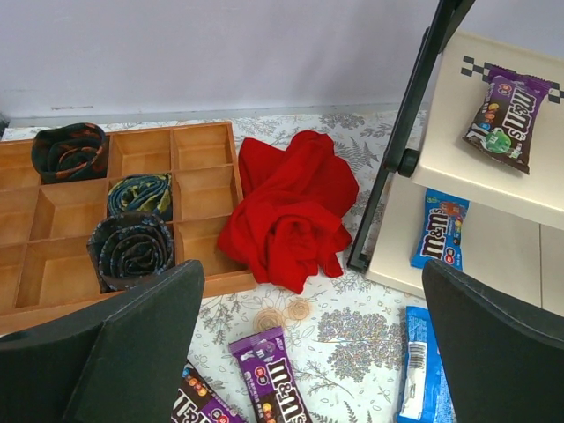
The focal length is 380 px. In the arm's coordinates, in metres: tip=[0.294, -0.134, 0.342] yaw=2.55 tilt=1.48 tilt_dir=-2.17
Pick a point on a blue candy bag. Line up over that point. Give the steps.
Blue candy bag: pixel (439, 242)
Going straight down, the gripper lands at: (284, 397)
Gap right in the image ≈ 0.192 m
Gap up in the image ≈ 0.186 m
Image right, in the arm's axes = (cos(yaw), sin(yaw)) = (cos(2.55), sin(2.55)) = (-0.830, 0.558)
Image up, in the arm's axes = (-sin(yaw), cos(yaw)) = (-0.558, -0.830)
Move = gap right * image right + gap up * image up = 0.192 * (-0.830, 0.558) + 0.186 * (-0.558, -0.830) = (-0.263, -0.047) m
Goal = tip + move = (0.294, -0.134) + (-0.263, -0.047) = (0.031, -0.181) m
Distance to move = sqrt((-0.263)^2 + (-0.047)^2) = 0.267 m
Lined up already (within 0.02 m)? 0.267 >= 0.02, so no
